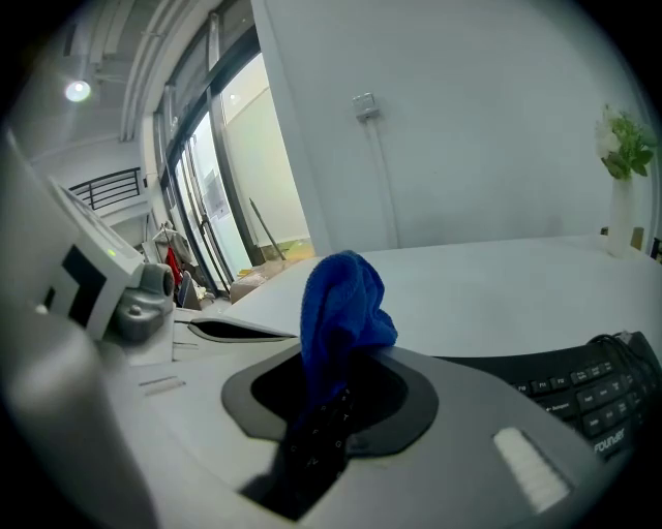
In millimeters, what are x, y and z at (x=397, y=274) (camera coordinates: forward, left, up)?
(319, -139, -27)

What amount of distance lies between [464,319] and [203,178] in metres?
2.343

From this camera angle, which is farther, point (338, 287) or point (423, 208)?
point (423, 208)

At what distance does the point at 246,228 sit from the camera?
1351 mm

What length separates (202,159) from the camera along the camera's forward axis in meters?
1.292

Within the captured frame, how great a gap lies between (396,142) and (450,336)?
22.65 inches

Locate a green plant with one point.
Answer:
[623, 146]

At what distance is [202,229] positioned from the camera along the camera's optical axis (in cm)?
171.4

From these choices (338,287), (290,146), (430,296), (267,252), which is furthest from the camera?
(267,252)

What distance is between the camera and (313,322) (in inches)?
2.97

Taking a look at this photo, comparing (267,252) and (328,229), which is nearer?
(328,229)

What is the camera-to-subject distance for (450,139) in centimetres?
35.4

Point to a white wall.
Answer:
(465, 125)

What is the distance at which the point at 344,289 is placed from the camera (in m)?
0.082

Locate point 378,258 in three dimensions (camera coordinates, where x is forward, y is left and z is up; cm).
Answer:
(42.6, -12.7, 0.9)

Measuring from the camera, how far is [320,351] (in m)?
0.078

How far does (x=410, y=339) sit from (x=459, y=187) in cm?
52.8

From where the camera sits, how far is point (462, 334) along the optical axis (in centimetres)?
14.5

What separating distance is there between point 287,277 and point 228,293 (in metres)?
2.251
